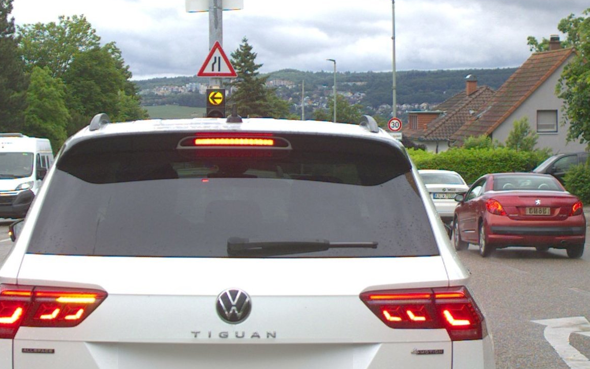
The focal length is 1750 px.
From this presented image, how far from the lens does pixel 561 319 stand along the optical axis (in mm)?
16973

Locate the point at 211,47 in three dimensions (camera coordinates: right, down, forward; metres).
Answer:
(-1.69, -2.74, 35.26)

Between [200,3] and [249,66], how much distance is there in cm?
162

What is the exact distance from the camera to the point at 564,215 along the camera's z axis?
91.0 feet

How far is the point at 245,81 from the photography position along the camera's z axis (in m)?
35.5

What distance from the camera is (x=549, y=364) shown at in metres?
13.3

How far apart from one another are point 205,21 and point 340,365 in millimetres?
30173

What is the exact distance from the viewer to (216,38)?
35317 millimetres

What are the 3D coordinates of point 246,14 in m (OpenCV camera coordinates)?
(-0.98, -3.42, 35.40)

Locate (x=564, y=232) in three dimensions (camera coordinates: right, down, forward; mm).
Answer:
(4234, 742, 27645)

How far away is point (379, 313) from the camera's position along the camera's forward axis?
5428mm

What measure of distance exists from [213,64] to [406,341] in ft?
97.7

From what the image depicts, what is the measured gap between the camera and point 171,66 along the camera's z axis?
35426mm

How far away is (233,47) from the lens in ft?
116

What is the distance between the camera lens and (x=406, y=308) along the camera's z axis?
217 inches
